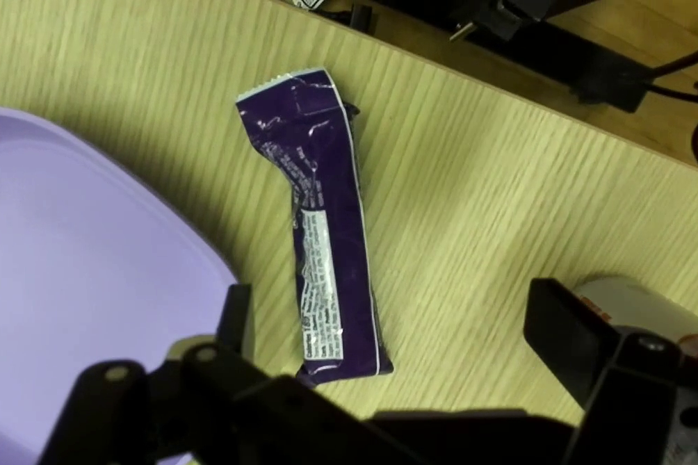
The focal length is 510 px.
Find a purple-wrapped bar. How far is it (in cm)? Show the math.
Pixel: (295, 113)
Endpoints: (287, 74), (356, 377)
Span in the image = sqrt((356 - 287)^2 + (377 - 74)^2) = 311 px
True span: about 13.8 cm
Distance = focal length * true span / span in the image = 510 * 13.8 / 311 = 22.6 cm
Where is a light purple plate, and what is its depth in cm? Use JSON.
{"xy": [29, 270], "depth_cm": 25.0}
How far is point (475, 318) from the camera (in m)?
0.247
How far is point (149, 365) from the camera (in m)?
0.260
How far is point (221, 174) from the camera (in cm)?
23.4
